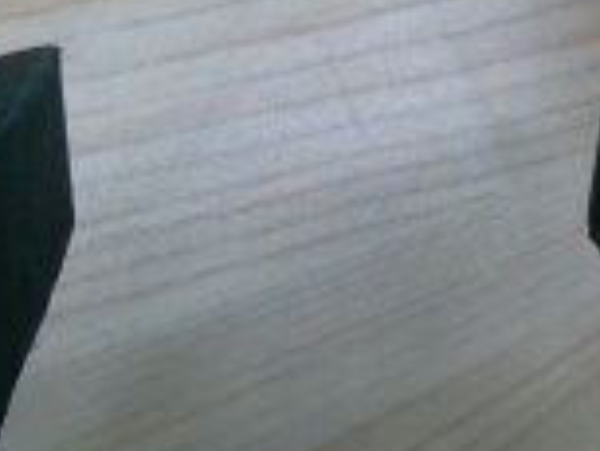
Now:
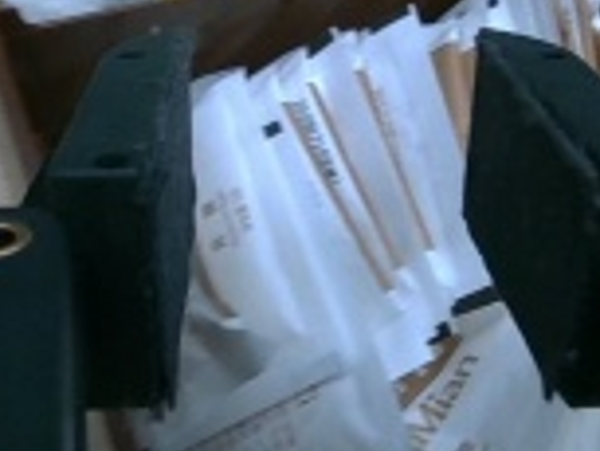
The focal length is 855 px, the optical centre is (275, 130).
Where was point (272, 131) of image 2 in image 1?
out of view
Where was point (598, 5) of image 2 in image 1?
out of view
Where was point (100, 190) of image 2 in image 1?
on the gripper
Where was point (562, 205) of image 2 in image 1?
on the gripper
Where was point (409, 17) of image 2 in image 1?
out of view
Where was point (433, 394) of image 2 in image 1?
out of view
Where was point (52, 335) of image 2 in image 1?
on the gripper
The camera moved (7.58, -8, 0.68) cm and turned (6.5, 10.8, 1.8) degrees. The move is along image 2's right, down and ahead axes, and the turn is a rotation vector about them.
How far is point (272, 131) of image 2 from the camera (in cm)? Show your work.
In image 1: out of view, so can't triangulate
Depth by eye ≈ 16.5 cm
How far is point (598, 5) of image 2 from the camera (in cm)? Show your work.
In image 1: out of view, so can't triangulate
Depth by eye ≈ 17.8 cm
